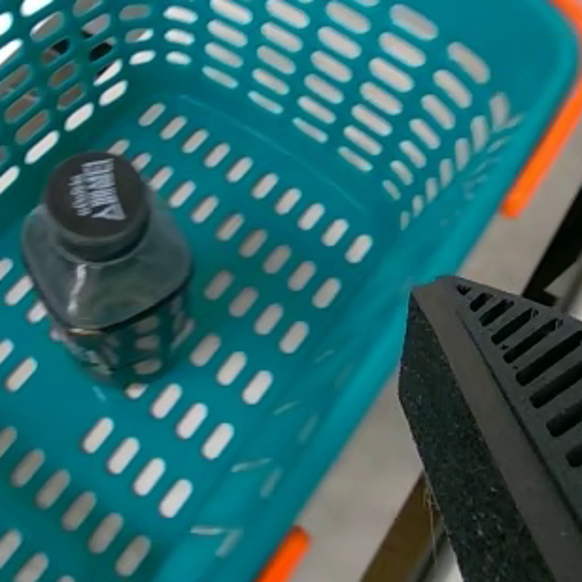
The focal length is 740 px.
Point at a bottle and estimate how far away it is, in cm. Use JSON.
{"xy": [106, 250], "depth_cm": 27.2}
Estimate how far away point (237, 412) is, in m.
0.408
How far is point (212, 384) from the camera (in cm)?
41.5
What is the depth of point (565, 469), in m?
0.077
